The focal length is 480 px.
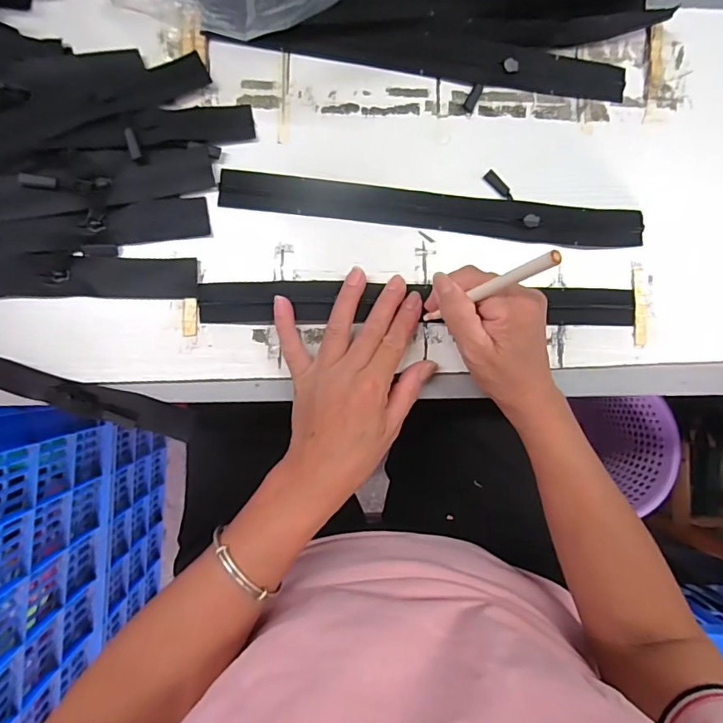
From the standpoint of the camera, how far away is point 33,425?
0.610 m

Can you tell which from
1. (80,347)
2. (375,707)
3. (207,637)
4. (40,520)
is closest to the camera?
(375,707)

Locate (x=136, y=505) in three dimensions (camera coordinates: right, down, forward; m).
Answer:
(-0.430, 0.273, 0.948)

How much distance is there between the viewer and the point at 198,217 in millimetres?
369

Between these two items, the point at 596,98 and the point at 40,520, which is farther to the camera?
the point at 40,520

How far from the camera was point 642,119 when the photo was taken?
0.392 meters

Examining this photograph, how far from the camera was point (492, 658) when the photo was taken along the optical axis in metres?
0.273

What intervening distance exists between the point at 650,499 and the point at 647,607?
62.3 centimetres

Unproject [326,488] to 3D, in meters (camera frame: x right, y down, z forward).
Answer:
(-0.024, 0.087, 0.337)

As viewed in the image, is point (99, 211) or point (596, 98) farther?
point (596, 98)

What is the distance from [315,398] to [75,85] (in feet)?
0.944

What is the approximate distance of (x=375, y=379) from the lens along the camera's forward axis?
13.27 inches

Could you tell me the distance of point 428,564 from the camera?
1.323 feet

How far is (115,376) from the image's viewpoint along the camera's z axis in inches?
14.43

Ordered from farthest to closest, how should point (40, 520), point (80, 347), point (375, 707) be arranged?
point (40, 520) > point (80, 347) > point (375, 707)

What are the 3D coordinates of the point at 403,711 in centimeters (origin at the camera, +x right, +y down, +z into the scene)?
(2.1, 17.3, 24.6)

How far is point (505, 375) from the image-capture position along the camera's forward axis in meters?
0.327

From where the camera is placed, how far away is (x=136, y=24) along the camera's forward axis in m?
0.367

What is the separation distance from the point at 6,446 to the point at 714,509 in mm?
1341

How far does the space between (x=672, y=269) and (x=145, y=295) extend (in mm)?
428

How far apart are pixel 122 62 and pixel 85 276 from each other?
167 mm

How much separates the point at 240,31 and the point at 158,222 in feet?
0.493

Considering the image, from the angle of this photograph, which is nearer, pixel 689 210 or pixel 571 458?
pixel 571 458
